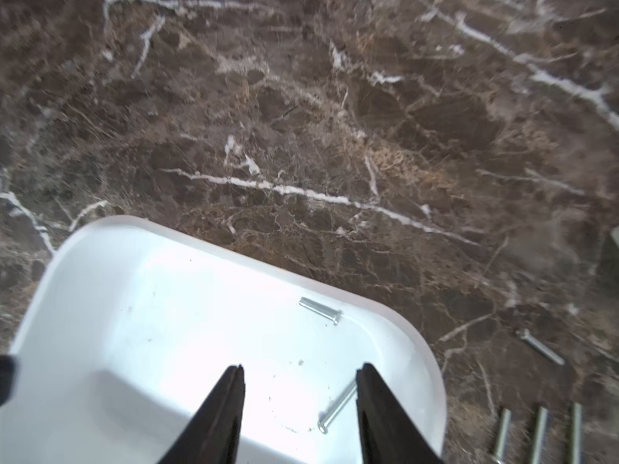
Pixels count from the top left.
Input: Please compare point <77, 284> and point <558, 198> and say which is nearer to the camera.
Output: point <77, 284>
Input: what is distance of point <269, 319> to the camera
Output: around 20.7 centimetres
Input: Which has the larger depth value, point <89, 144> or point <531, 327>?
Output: point <89, 144>
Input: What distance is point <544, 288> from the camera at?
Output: around 20.8 centimetres
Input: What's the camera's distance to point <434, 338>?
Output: around 20.4 centimetres
